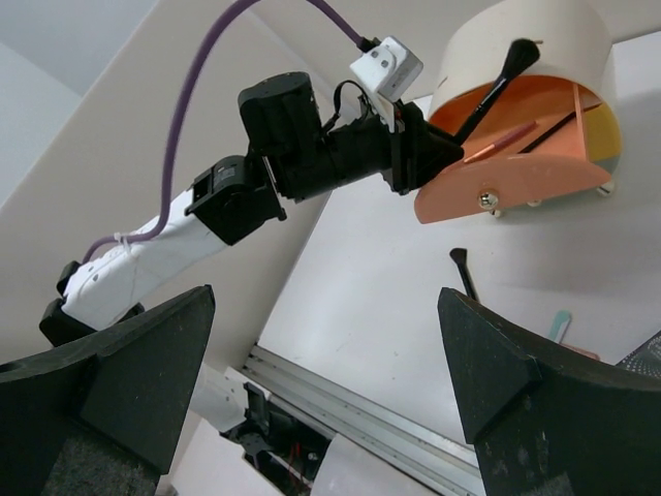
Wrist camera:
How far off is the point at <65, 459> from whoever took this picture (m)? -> Approx. 0.072 metres.
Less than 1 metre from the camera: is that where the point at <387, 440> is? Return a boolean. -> True
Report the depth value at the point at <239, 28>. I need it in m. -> Approx. 0.947 metres.
